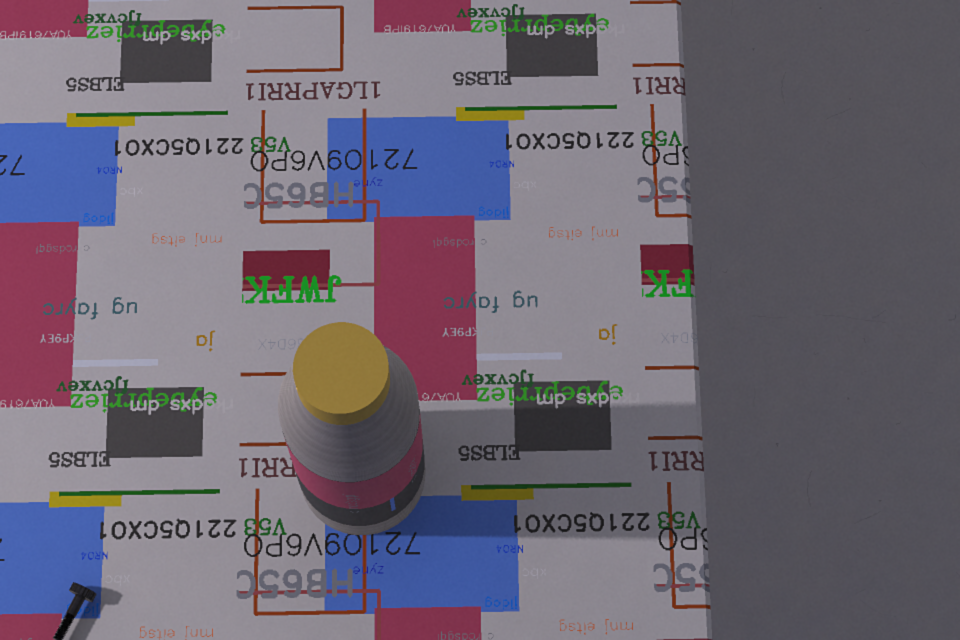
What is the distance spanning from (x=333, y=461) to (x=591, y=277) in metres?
0.164

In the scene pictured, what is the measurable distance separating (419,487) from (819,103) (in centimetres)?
82.1

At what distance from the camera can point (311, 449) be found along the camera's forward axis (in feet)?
2.367

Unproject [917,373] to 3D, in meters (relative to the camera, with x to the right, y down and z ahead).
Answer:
(0.293, 0.036, 1.493)

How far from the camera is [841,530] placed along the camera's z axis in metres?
1.459

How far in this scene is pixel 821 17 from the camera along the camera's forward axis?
5.171 ft

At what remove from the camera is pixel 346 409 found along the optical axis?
691mm

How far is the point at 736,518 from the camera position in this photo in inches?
57.55

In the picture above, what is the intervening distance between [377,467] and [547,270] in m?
0.147

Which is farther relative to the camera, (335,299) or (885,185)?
(885,185)

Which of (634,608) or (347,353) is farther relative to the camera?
(634,608)

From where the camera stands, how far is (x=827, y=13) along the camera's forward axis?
1577 millimetres

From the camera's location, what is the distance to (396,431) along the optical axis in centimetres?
72.2

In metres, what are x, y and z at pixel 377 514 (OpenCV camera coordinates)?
(-0.036, 0.069, 0.787)

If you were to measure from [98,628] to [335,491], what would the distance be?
0.377ft

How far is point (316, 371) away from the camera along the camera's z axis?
69.5cm

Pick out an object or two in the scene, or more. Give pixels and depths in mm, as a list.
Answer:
- bolt (74, 608): 798 mm
